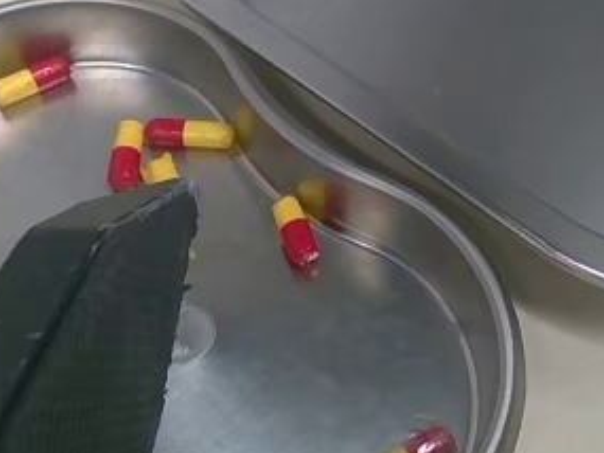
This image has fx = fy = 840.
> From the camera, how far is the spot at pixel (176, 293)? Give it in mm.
99 millimetres
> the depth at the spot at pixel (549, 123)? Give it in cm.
23.1 centimetres
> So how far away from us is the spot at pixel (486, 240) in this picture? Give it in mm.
197 millimetres
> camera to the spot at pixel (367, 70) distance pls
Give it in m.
0.245 metres
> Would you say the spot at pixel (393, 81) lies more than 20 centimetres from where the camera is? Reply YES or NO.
YES
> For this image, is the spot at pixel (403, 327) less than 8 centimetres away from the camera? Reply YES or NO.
NO
